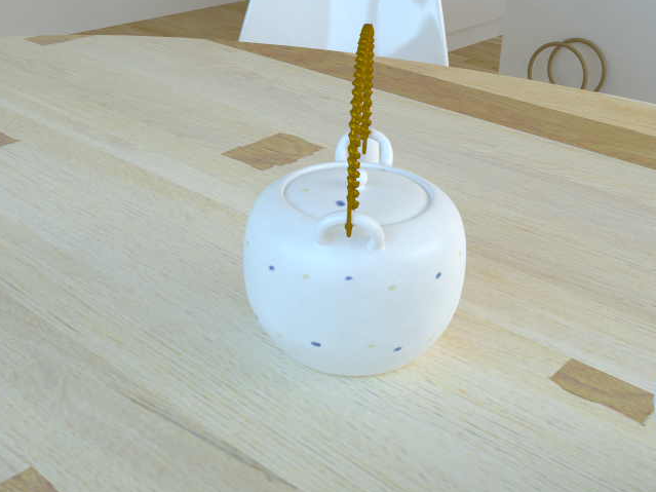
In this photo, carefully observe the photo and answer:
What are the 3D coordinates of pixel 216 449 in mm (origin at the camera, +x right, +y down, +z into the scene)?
(-63, 114, 527)

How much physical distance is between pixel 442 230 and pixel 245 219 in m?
0.27

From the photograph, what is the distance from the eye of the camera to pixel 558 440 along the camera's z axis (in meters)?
0.55

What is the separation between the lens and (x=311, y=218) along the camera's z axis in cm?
55

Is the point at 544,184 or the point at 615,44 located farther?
the point at 615,44

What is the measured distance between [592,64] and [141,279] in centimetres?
194

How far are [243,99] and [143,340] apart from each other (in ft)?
1.68

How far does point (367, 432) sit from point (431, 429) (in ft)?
0.13

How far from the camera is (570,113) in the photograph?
42.1 inches

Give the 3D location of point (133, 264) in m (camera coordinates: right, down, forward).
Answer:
(-0.15, 0.01, 0.71)

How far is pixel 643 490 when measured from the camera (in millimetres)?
511

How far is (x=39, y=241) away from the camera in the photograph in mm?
738

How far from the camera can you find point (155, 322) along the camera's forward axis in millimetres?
641

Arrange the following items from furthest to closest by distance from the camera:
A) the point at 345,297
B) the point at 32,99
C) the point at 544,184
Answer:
1. the point at 32,99
2. the point at 544,184
3. the point at 345,297

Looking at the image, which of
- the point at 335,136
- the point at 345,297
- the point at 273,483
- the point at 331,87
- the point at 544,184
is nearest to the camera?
the point at 273,483

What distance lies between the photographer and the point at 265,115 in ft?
3.36

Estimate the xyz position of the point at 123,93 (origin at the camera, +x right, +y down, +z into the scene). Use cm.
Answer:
(-24, -18, 107)

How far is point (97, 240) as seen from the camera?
29.3 inches

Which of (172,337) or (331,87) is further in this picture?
(331,87)

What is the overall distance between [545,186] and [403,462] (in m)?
0.43

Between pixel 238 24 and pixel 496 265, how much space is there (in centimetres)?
378

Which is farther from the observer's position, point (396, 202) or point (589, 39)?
point (589, 39)

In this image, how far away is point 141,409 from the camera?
0.56 metres
